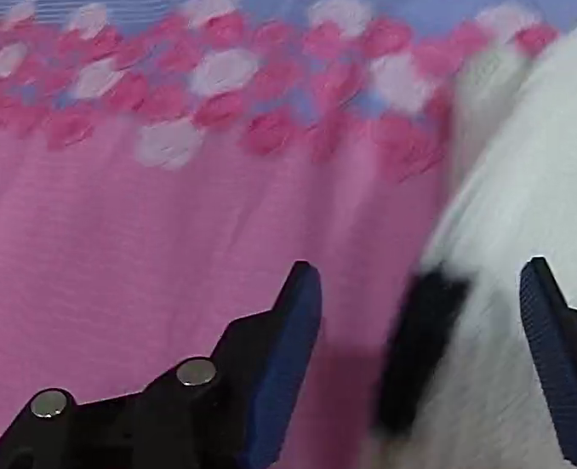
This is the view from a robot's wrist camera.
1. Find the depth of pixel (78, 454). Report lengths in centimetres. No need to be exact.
8 cm
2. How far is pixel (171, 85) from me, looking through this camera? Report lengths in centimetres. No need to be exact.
29 cm
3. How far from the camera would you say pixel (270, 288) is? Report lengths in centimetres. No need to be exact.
21 cm
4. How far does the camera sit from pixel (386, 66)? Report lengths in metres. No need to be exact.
0.26 m
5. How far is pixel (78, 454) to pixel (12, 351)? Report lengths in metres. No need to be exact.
0.17 m
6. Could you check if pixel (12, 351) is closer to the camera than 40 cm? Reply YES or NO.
YES
